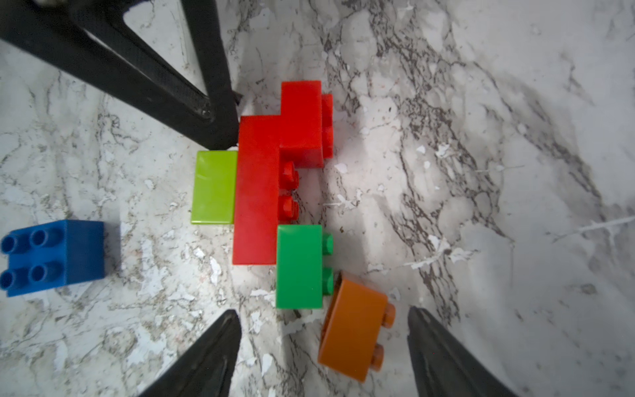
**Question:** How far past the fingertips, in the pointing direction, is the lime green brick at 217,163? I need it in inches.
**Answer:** 1.3

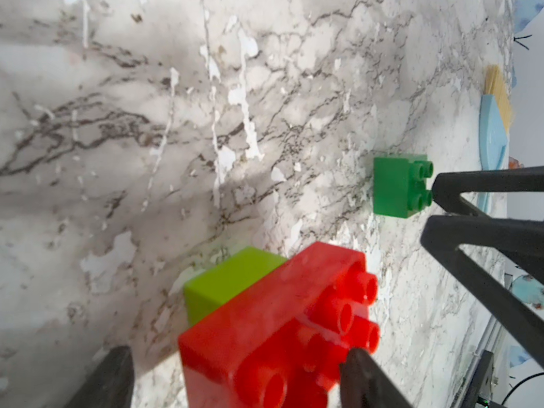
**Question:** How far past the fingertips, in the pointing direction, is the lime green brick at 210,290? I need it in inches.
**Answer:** 0.6

